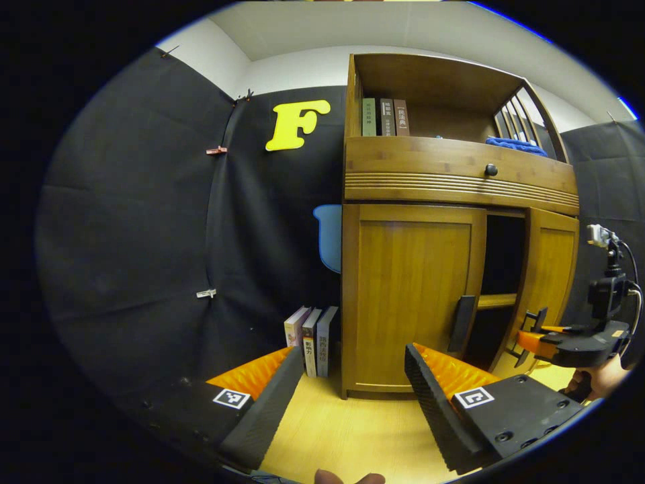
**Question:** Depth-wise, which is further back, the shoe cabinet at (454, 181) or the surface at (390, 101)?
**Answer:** the surface at (390, 101)

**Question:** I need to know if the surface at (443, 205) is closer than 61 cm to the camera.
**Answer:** yes

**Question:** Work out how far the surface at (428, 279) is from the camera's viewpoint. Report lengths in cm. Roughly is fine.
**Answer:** 36 cm

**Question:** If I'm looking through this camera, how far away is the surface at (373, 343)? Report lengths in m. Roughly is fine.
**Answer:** 0.41 m

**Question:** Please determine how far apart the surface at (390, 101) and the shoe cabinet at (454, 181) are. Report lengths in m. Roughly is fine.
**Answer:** 0.48 m

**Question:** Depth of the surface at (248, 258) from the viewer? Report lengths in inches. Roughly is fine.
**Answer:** 37 in

